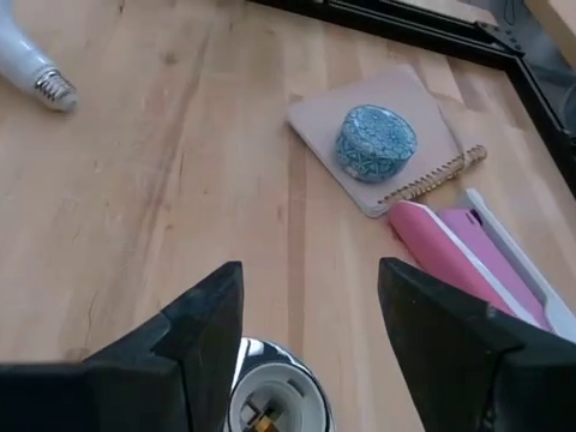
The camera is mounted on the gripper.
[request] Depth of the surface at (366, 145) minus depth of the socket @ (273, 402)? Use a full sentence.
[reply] The depth of the surface at (366, 145) minus the depth of the socket @ (273, 402) comes out to 0.083 metres.
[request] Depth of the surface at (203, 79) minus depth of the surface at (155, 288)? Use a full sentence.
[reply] The depth of the surface at (203, 79) minus the depth of the surface at (155, 288) comes out to 0.125 metres.
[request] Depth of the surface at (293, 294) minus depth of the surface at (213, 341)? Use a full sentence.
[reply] The depth of the surface at (293, 294) minus the depth of the surface at (213, 341) comes out to 0.183 metres.
